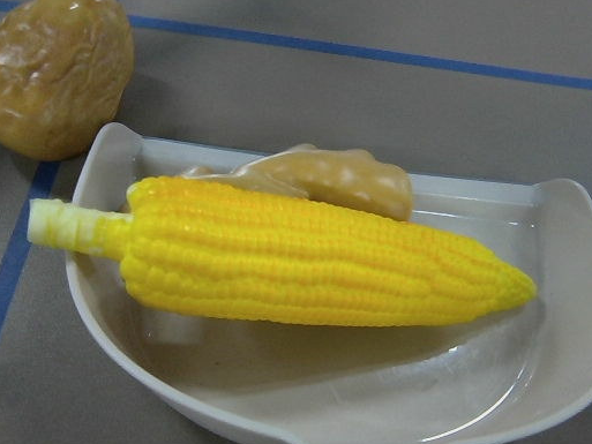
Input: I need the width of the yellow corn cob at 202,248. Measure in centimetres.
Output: 4.7 centimetres, roughly.
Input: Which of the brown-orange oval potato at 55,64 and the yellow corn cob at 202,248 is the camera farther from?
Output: The brown-orange oval potato, I'd say.
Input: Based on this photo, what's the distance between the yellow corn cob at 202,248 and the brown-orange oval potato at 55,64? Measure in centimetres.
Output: approx 13.8 centimetres
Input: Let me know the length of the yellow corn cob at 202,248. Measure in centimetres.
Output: That's around 21.0 centimetres.
